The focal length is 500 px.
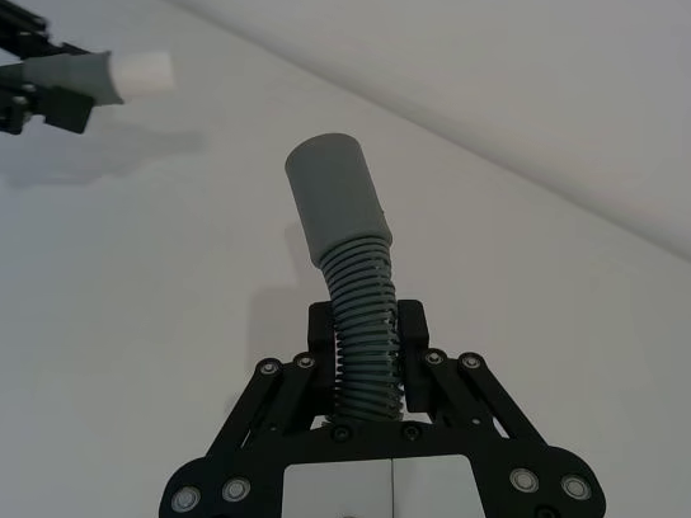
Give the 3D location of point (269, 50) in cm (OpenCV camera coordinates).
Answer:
(-6.2, -17.1, 40.6)

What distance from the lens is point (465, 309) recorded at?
0.275 m

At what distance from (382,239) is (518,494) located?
0.294 ft

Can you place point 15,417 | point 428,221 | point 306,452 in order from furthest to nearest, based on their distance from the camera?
point 428,221, point 15,417, point 306,452

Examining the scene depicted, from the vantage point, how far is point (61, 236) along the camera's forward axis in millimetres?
275

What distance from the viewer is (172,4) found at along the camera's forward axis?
41.9 centimetres

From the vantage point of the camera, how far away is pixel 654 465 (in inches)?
9.30

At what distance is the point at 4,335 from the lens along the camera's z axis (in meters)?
0.239

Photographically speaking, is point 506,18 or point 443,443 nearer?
point 443,443

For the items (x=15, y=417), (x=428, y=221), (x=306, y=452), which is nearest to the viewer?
(x=306, y=452)

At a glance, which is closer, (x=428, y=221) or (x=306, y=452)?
(x=306, y=452)

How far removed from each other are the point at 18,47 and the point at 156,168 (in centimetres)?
10.0

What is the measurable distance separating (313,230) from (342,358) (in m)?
0.045

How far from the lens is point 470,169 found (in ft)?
1.112

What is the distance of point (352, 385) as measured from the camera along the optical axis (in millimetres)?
154

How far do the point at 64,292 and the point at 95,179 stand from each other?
0.079 meters

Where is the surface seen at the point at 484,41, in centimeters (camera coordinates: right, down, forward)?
(8.7, -13.6, 30.8)

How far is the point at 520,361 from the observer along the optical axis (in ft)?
0.854

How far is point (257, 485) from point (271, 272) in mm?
177

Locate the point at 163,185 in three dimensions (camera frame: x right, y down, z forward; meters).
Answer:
(-0.110, -0.044, 0.302)

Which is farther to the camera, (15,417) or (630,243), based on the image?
(630,243)

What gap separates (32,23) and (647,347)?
34.8cm

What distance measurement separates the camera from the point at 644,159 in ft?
1.005
